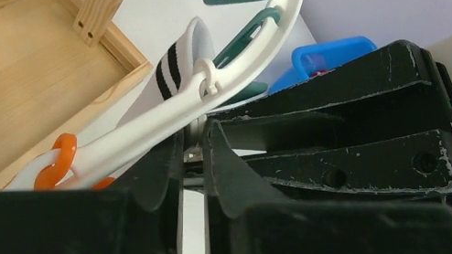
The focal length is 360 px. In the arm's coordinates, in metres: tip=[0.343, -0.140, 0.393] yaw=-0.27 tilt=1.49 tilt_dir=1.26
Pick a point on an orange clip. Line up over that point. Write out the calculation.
Orange clip: pixel (49, 177)
Going straight down, the gripper lands at: (193, 128)
Offset right in the picture ≈ -0.053 m
Offset up in the picture ≈ -0.037 m
Picture right, in the arm's axes = (cos(yaw), sin(yaw)) = (cos(-0.27), sin(-0.27)) = (0.964, -0.267)
Picture up, in the arm's axes = (-sin(yaw), cos(yaw)) = (0.267, 0.964)
Move = offset right × picture right + offset up × picture up = -0.053 × (0.964, -0.267) + (-0.037) × (0.267, 0.964) = (-0.061, -0.022) m
New position = tip + move = (0.343, -0.140) + (-0.061, -0.022) = (0.282, -0.162) m
Distance to move = √((-0.061)² + (-0.022)²) = 0.065 m
Lined up already (within 0.02 m)? 0.065 ≥ 0.02, so no
